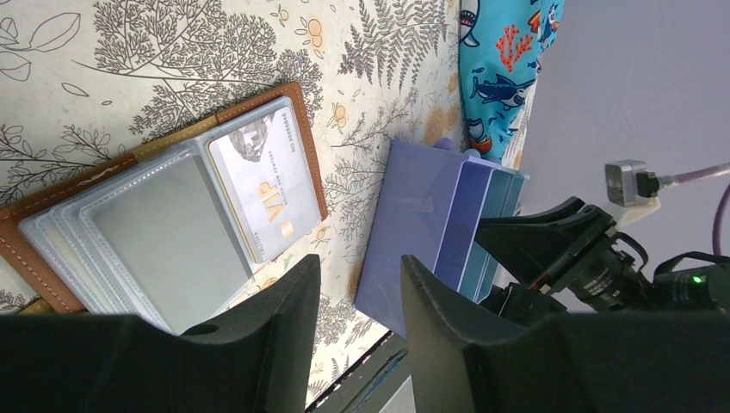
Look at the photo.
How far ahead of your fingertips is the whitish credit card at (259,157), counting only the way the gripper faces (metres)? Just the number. 0.076
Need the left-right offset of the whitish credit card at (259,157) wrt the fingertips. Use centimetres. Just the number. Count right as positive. -5.8
